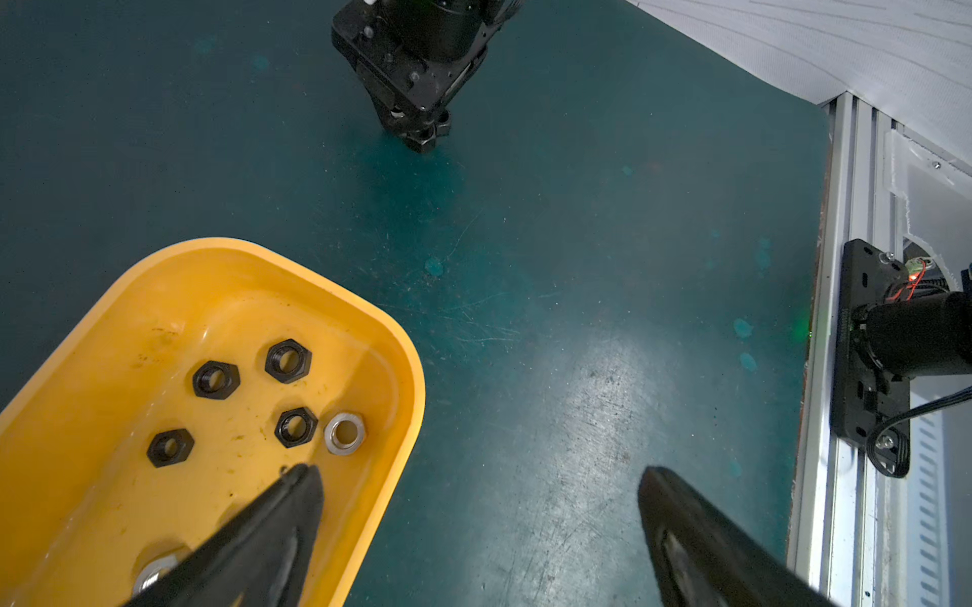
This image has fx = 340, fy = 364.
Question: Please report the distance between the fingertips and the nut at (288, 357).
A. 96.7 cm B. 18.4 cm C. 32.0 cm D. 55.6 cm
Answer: B

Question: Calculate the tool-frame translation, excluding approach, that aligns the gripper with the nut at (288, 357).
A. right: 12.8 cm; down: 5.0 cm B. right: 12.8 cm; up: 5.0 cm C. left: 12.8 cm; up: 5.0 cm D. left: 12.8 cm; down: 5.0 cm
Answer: D

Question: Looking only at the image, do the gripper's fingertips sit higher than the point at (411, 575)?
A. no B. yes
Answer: B

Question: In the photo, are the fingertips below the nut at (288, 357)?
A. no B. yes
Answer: B

